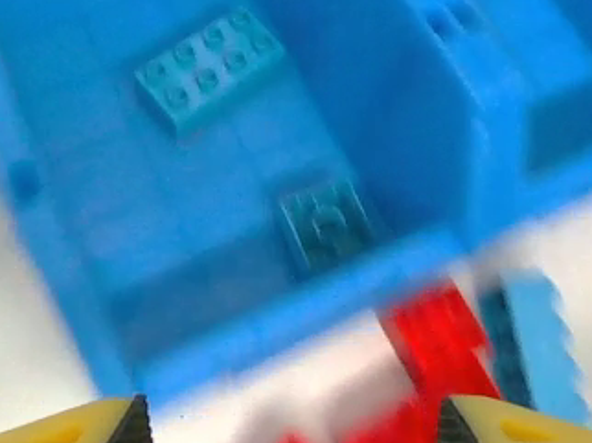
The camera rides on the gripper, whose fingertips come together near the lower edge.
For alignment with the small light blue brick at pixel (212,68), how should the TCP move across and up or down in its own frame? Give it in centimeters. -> 3 to the left, 3 down
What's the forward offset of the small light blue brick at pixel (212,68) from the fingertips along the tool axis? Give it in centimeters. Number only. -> 24
